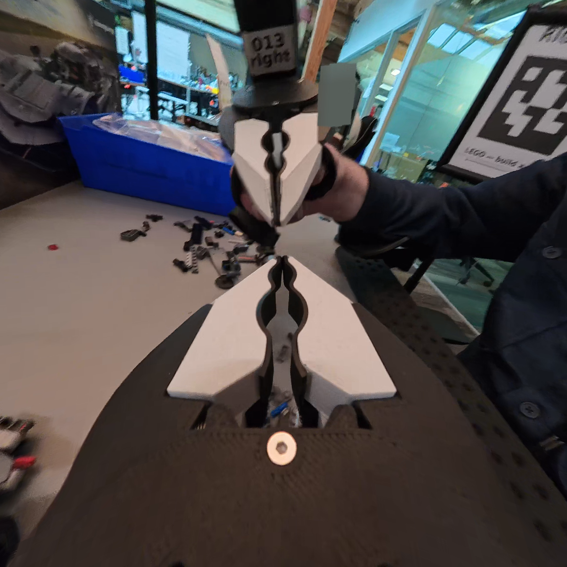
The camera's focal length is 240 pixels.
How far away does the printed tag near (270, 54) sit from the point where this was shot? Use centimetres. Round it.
19
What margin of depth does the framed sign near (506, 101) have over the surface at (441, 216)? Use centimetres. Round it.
21
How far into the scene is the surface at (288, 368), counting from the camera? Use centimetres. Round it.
24
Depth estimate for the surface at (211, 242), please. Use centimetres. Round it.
35
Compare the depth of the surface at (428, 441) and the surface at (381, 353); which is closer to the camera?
surface at (428, 441)
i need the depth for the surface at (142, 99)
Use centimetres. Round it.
346
